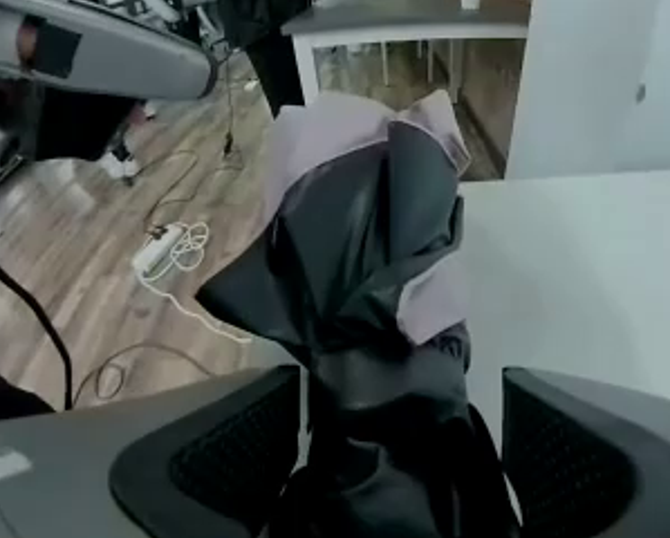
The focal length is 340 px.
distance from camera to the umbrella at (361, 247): 11.6 cm
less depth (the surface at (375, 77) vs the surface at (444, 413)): The surface at (444, 413)
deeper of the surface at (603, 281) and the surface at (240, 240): The surface at (240, 240)
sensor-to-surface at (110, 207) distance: 168.4 cm
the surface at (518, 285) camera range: 15.7 cm
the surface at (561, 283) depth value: 15.1 cm
